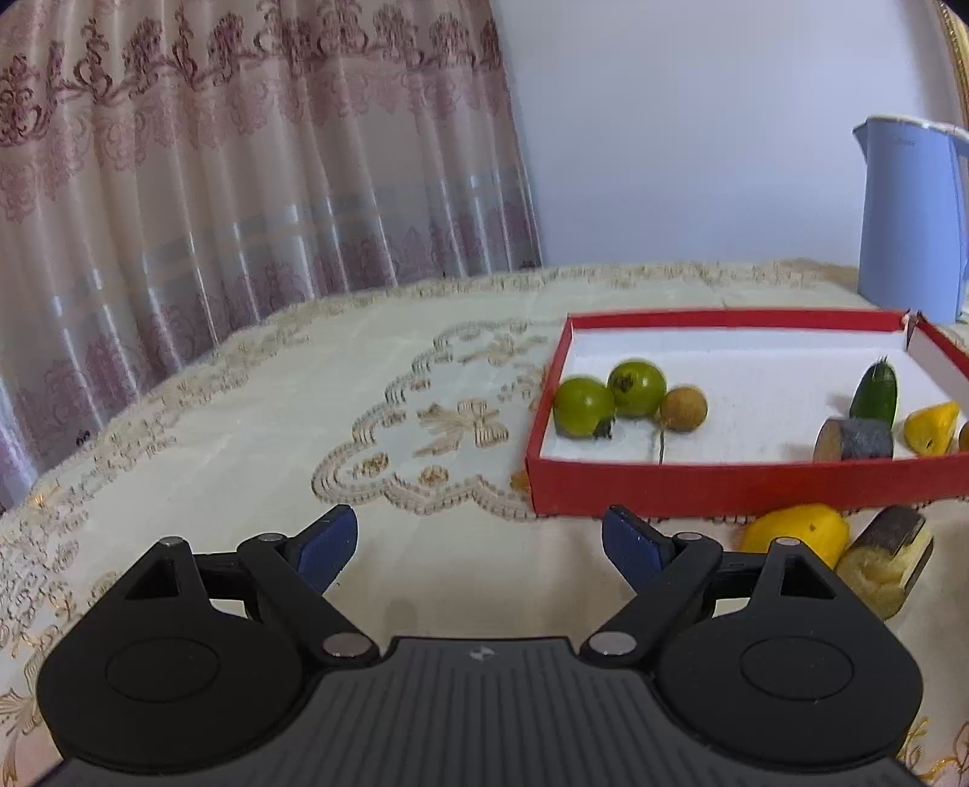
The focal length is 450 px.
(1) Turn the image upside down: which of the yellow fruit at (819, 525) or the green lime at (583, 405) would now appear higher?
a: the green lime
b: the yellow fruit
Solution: b
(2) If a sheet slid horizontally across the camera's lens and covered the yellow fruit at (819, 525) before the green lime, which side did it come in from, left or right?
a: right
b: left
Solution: a
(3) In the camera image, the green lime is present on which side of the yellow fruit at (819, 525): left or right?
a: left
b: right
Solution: a
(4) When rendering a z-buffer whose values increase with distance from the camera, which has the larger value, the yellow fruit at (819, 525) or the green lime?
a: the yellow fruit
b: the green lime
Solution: b
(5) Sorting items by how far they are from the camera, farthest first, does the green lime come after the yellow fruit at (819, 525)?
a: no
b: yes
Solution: a
